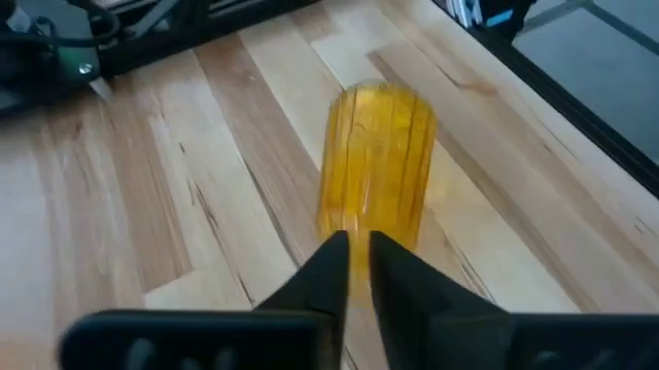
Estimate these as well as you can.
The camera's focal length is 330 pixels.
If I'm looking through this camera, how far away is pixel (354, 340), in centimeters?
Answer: 18.2 centimeters
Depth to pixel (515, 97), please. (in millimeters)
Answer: 259 millimeters
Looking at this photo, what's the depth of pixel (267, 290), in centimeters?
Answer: 19.8 centimeters
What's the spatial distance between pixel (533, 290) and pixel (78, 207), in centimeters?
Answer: 30.1 centimeters
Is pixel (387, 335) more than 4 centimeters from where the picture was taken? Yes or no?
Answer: yes
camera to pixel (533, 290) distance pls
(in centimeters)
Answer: 19.0 centimeters
